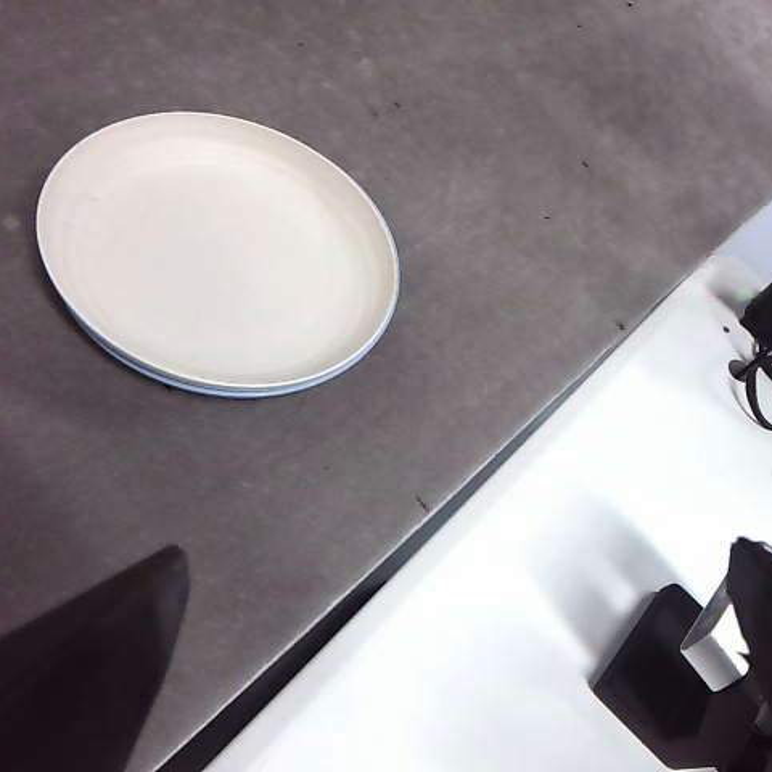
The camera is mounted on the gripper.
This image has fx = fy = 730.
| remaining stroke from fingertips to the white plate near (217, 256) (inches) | 13.9 |
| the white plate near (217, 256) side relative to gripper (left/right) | left |
